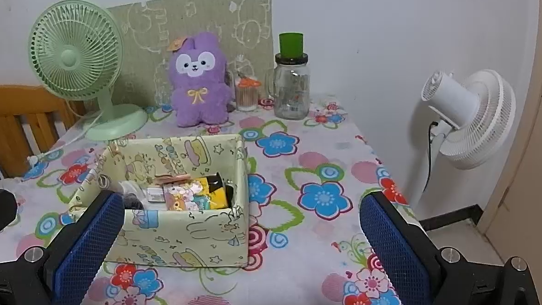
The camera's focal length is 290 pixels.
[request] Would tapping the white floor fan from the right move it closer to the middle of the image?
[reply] yes
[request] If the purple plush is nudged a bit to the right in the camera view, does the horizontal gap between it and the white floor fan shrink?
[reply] yes
